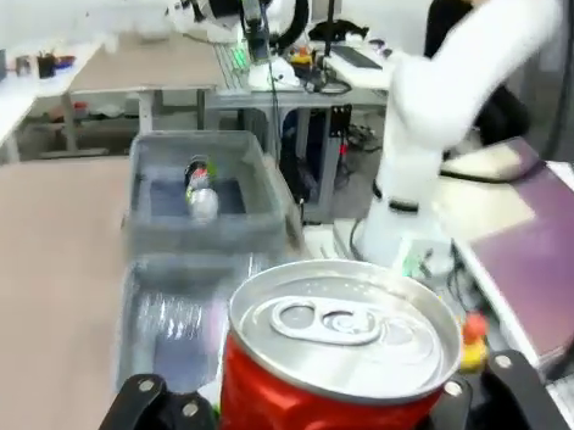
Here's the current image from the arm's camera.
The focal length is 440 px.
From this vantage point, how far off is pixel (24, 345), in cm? It's roughly 45.8 cm from the lens.
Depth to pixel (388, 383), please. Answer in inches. About 3.3 in.
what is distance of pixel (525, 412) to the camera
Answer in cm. Roughly 8.5 cm from the viewpoint.
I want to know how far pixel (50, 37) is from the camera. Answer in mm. Depth: 2588 mm.
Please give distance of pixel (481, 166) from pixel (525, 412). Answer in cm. Around 105.6 cm.
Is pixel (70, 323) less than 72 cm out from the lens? Yes.
